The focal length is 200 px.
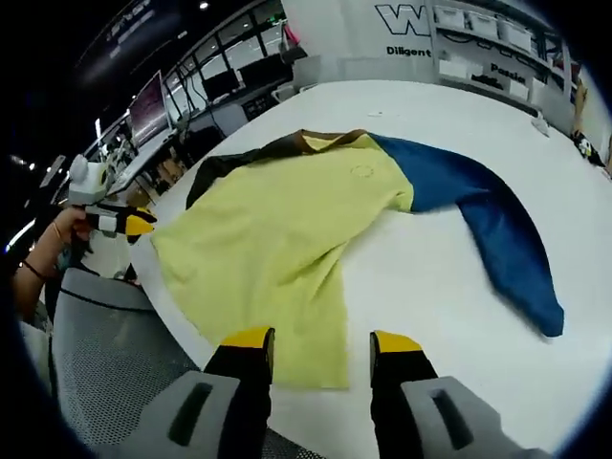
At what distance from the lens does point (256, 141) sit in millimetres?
467

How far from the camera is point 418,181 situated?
0.764ft

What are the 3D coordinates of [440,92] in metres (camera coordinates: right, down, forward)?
(0.490, -0.588, 0.532)

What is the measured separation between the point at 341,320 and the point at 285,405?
9.0 cm

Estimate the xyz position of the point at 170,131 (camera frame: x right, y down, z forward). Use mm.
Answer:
(-469, -346, 448)

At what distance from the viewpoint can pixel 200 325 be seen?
182 mm

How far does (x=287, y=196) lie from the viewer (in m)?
0.276

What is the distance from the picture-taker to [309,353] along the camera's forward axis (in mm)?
147

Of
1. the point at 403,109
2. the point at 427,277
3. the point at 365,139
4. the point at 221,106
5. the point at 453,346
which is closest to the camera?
the point at 453,346

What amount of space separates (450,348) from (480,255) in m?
0.101

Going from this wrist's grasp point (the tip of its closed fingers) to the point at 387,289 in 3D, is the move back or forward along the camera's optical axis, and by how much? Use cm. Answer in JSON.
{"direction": "forward", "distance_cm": 4.1}

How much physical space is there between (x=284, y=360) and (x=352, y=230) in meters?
0.145

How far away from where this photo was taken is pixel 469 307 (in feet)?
0.441

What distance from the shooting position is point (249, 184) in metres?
0.325

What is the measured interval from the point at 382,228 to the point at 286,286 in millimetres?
116

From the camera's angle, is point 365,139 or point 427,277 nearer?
point 427,277

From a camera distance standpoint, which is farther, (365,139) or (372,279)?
(365,139)

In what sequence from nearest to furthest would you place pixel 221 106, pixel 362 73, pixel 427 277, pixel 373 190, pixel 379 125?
pixel 427 277
pixel 373 190
pixel 379 125
pixel 362 73
pixel 221 106

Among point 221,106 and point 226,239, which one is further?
point 221,106

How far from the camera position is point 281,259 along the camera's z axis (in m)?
0.213

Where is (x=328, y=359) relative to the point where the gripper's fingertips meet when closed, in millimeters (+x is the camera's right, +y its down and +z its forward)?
(-3, 40, 13)

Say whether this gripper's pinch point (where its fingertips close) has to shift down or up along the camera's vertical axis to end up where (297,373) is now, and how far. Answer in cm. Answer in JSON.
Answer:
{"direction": "down", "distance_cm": 5.3}

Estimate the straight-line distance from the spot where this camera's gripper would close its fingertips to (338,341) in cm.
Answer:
3.4

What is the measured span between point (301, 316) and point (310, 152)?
27.9 centimetres

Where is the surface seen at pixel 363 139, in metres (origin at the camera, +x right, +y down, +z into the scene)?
(0.079, -0.171, 0.307)

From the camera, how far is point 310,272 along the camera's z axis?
0.641 ft

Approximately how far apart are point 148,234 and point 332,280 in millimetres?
436
